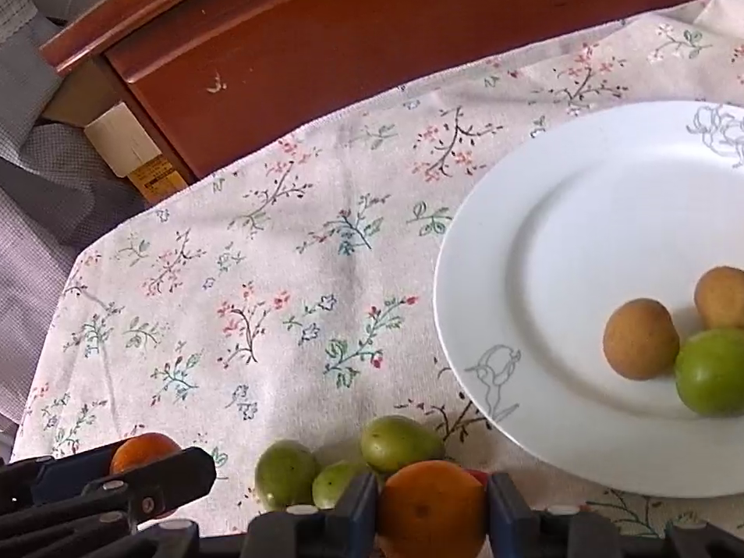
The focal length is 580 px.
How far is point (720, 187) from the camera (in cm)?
23.8
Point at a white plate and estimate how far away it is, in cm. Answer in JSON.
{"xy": [620, 205], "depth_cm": 25.2}
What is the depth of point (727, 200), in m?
0.233
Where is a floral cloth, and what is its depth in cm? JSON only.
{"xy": [260, 307], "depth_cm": 30.7}
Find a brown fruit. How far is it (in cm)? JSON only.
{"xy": [641, 339], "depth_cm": 18.9}
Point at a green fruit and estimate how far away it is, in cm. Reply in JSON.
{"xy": [724, 364], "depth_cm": 16.7}
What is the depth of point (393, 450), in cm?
20.7
